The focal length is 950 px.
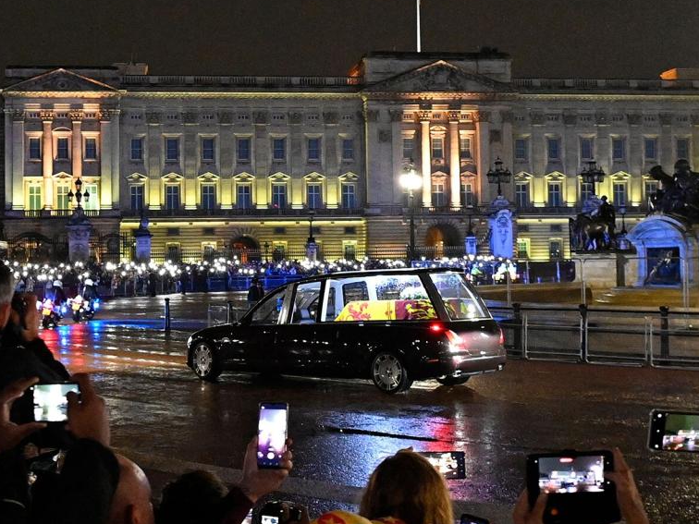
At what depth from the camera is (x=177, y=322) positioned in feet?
92.1

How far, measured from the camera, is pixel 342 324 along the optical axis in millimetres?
13348

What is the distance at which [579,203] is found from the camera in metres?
79.7

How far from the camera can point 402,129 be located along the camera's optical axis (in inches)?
3075

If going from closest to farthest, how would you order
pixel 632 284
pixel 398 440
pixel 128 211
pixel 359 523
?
pixel 359 523 < pixel 398 440 < pixel 632 284 < pixel 128 211

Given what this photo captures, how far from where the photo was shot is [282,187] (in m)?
78.4

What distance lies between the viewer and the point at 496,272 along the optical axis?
45.1m

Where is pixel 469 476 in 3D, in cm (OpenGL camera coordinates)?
(100, -178, -789)

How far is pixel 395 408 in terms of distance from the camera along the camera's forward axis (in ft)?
38.4

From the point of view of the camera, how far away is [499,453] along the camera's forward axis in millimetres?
8862

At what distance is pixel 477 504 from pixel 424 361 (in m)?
5.65

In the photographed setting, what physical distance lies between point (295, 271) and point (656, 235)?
1186 inches

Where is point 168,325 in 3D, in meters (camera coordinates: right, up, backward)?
(-4.72, -1.67, -24.86)

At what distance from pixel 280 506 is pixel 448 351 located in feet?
30.6

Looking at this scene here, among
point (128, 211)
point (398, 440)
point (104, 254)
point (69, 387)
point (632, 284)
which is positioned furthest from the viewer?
point (128, 211)

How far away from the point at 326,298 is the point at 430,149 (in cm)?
6598

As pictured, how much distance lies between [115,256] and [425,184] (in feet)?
89.1

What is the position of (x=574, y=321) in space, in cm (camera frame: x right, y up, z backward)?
(453, -119, -1904)

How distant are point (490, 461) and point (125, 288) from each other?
42.6 metres

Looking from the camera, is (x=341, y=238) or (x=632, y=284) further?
(x=341, y=238)

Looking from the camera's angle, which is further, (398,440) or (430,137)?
(430,137)

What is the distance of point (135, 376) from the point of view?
15.3m
